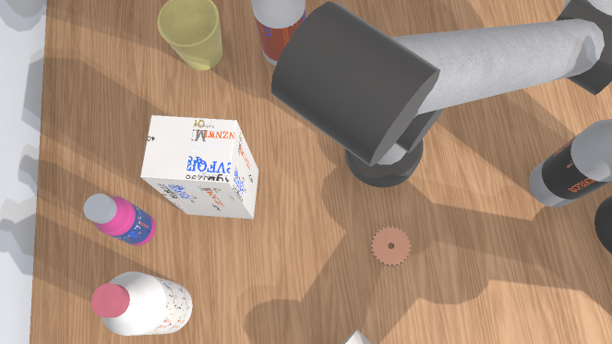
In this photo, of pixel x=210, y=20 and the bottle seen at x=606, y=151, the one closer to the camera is the bottle seen at x=606, y=151.
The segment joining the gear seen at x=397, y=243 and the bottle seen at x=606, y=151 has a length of 0.245 meters.
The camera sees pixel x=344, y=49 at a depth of 0.295 meters.
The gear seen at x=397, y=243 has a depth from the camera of 0.613 meters.
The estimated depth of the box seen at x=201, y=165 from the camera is 0.482 meters.
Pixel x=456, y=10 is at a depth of 0.716 meters.
